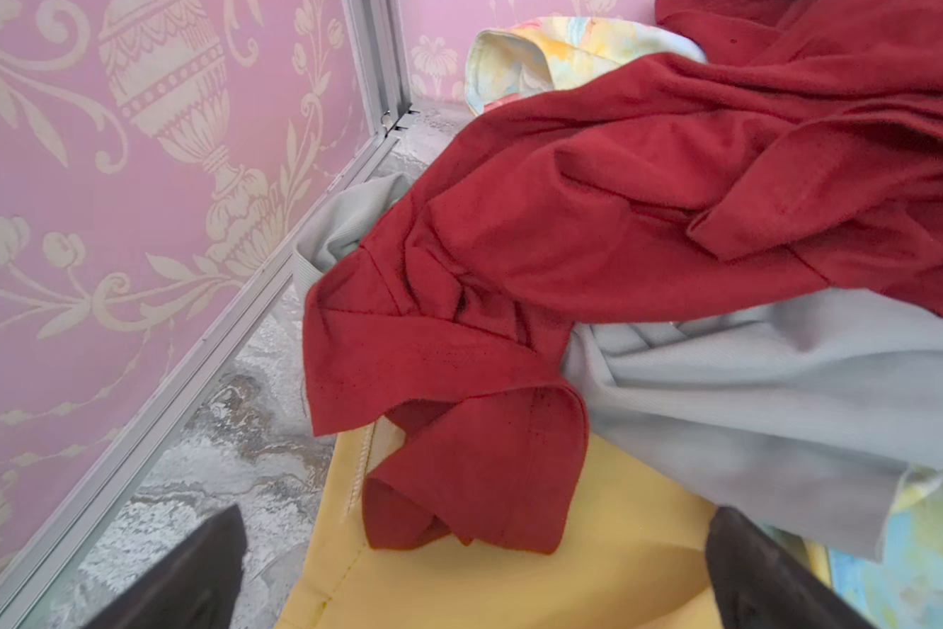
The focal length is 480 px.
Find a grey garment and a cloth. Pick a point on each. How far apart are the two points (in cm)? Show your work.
Grey garment: pixel (789, 403), depth ≈ 18.6 cm
Cloth: pixel (553, 52), depth ≈ 27.9 cm
Gap in the image plane ≈ 18.3 cm
Depth gap = 27.9 − 18.6 = 9.3 cm
Straight-line distance = √(gap in the image plane² + depth gap²) = √(18.3² + 9.3²) = 20.5 cm
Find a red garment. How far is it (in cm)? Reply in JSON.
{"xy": [912, 134], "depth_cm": 17.1}
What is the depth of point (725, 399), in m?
0.19
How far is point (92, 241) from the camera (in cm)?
25.9
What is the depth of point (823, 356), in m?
0.19
